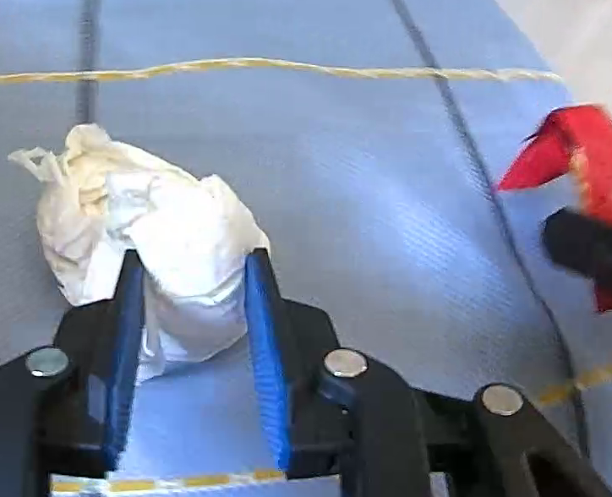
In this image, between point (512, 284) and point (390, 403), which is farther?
point (512, 284)

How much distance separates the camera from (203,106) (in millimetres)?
188

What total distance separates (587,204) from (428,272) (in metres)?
0.064

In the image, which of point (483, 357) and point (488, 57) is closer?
point (483, 357)

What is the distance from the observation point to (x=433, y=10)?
259 mm

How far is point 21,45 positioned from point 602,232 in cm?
21.9

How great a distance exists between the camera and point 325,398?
0.259 ft

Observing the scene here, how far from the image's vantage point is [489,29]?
0.266 meters

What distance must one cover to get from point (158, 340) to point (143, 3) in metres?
0.160

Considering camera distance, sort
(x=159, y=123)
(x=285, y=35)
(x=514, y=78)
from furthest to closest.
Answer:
(x=514, y=78) → (x=285, y=35) → (x=159, y=123)

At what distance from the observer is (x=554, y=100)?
250 mm

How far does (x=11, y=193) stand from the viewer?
0.493 feet

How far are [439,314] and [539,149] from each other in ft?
0.214

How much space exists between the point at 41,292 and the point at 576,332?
19.1 centimetres

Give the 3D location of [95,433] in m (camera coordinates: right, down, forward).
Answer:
(-0.028, 0.028, 0.067)

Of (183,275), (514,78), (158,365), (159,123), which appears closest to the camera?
(183,275)

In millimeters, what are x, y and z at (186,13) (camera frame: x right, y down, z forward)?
(-52, -105, 210)

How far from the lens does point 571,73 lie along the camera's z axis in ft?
3.729

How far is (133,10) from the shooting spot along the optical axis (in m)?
0.203

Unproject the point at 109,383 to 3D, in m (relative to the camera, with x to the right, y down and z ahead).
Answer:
(-0.029, 0.022, 0.075)

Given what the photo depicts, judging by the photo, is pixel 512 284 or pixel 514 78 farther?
pixel 514 78

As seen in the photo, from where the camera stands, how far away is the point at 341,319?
6.46 inches

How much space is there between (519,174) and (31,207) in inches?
5.91
